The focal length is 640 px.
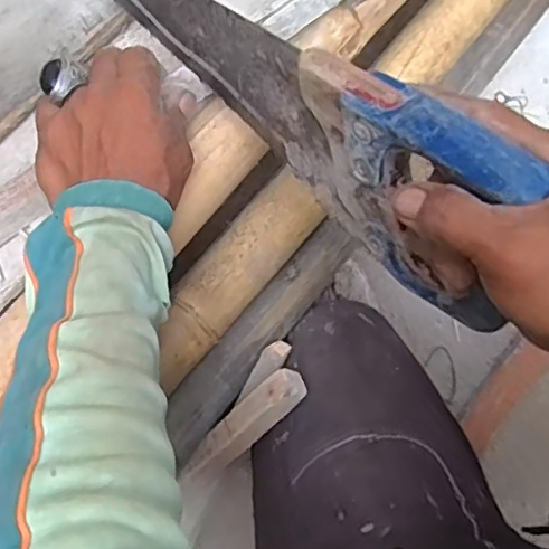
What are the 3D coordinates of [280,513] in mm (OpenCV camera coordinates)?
(3, 179, 492)

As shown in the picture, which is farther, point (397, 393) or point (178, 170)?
point (397, 393)

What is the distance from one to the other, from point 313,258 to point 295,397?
0.424 feet

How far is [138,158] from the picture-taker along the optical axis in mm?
383

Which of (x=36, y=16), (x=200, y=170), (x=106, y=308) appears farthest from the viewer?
(x=36, y=16)

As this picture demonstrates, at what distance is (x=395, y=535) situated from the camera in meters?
0.46

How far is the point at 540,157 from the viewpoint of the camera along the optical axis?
0.954 ft

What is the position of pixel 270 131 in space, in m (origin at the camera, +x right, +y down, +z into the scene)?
(-0.003, -0.094, 0.421)

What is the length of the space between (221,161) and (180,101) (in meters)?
0.05

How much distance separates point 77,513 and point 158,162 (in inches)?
8.35

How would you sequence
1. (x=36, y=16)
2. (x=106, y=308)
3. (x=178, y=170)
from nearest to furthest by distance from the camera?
(x=106, y=308), (x=178, y=170), (x=36, y=16)

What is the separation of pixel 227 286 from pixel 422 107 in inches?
9.61

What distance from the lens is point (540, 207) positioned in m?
0.28

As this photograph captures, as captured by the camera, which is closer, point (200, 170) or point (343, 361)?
point (200, 170)

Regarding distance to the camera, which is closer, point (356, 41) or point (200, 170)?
point (200, 170)

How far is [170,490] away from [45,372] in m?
0.08

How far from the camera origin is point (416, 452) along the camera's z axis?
1.647 ft

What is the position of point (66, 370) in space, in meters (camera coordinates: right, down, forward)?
(-0.098, 0.045, 0.296)

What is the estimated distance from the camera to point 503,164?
285mm

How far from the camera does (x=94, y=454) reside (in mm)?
268

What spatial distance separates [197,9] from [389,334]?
0.33 m

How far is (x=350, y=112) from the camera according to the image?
32.3 cm

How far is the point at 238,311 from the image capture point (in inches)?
20.34
